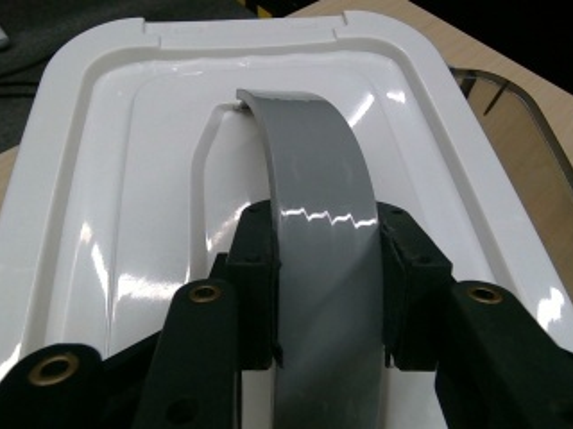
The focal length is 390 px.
estimated 3D distance, the point at column 538, row 267 to the point at column 237, row 63: 14.6 cm
distance between the point at column 34, row 81 and the point at column 532, row 299: 157.2 cm
the point at column 34, row 81 compared to the point at column 237, row 63, nearer: the point at column 237, row 63
the point at column 407, row 99 distance to camera: 17.4 cm
the point at column 532, row 299 vs the point at column 360, row 18 nearer camera: the point at column 532, row 299
the point at column 432, row 142 camera distance: 16.1 cm
range to the point at column 538, row 267: 11.3 cm
